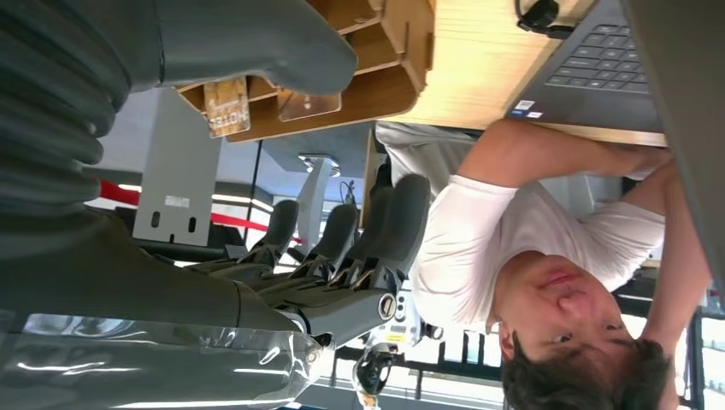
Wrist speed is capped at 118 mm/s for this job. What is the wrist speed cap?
118 mm/s
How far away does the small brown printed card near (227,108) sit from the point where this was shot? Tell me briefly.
Maybe 0.292m.
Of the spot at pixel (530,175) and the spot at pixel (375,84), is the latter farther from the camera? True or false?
false
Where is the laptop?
The laptop is on the wooden desk.
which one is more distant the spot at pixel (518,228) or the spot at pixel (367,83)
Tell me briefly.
That's the spot at pixel (518,228).
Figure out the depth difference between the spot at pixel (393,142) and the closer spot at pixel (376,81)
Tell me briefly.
Approximately 0.685m.
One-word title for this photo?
Office
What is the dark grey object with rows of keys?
Laptop
